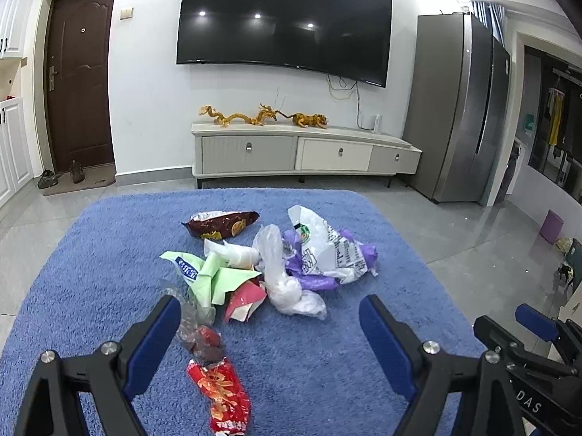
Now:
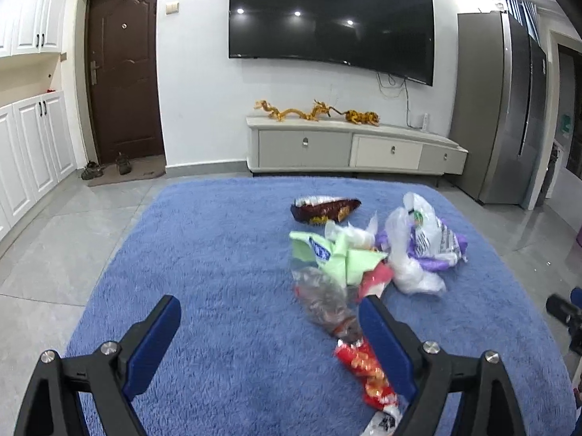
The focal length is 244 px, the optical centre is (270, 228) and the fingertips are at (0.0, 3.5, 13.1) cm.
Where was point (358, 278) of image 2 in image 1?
[221, 299]
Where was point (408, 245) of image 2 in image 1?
[291, 262]
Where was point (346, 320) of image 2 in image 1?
[198, 341]
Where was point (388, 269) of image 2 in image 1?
[262, 289]
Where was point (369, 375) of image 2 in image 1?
[211, 397]
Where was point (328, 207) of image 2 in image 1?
[218, 223]
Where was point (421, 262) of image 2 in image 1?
[305, 280]
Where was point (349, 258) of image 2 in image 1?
[218, 277]
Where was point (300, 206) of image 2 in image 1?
[187, 223]
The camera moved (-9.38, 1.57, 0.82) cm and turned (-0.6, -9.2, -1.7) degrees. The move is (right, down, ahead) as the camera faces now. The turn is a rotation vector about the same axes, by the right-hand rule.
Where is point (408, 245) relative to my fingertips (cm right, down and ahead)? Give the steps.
Match in image 1: (291, 262)
Lens distortion: too large to triangulate
Estimated depth ≈ 23.2 cm
Right of the camera ≈ 14.9 cm
Down from the camera ≈ 1.8 cm
From the fingertips = (right, down, depth) - fingertips = (14.9, 1.8, 23.2) - (0.0, 3.5, 13.1) = (14.9, -1.7, 10.1) cm
Is that point where the fingertips would close? no
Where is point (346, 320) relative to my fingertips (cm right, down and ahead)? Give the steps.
Match in image 1: (198, 341)
Lens distortion: too large to triangulate
Estimated depth ≈ 18.3 cm
Right of the camera ≈ 6.3 cm
Down from the camera ≈ 7.5 cm
From the fingertips = (right, down, depth) - fingertips = (6.3, 7.5, 18.3) - (0.0, 3.5, 13.1) = (6.3, 4.0, 5.2) cm
Is that point where the fingertips would close? no
